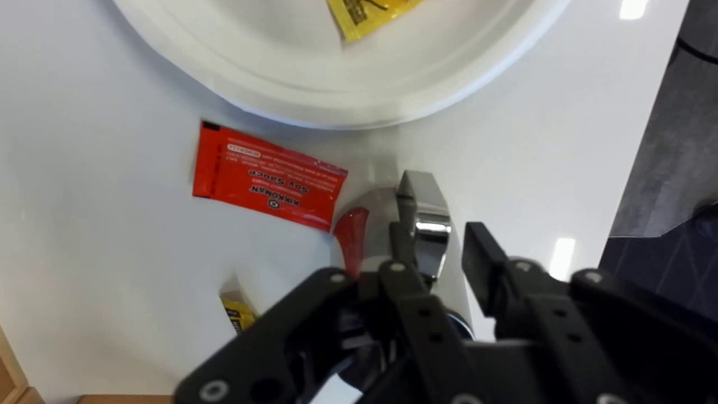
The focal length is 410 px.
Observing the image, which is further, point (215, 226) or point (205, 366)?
point (215, 226)

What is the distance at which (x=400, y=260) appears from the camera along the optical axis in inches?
5.15

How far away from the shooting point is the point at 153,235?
268 mm

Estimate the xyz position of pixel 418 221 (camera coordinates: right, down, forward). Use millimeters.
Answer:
(23, 7, 169)

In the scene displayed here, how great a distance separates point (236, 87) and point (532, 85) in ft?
0.490

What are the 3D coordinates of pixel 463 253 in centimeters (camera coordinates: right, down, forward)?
(4.3, 2.2, 17.8)

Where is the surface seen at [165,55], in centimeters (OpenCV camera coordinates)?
(-9.2, -6.9, 19.2)

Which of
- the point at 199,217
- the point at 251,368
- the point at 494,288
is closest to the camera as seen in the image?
the point at 251,368

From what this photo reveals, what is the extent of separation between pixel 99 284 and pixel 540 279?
0.960 ft

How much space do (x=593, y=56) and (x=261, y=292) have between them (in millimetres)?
244

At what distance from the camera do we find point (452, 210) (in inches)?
9.92

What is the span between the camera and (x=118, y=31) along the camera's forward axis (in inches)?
8.17

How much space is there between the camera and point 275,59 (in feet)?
0.671

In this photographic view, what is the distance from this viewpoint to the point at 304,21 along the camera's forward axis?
20.0 cm

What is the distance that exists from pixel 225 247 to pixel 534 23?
21.7 cm

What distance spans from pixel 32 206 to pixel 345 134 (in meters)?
0.206

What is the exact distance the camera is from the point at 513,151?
0.761 ft

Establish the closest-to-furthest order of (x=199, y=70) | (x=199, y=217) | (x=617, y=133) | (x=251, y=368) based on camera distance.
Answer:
(x=251, y=368) < (x=199, y=70) < (x=617, y=133) < (x=199, y=217)

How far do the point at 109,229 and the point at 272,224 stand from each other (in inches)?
4.22

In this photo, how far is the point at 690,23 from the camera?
0.905 meters

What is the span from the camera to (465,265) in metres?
0.175

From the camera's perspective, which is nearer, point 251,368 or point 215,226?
point 251,368

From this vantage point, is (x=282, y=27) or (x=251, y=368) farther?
(x=282, y=27)
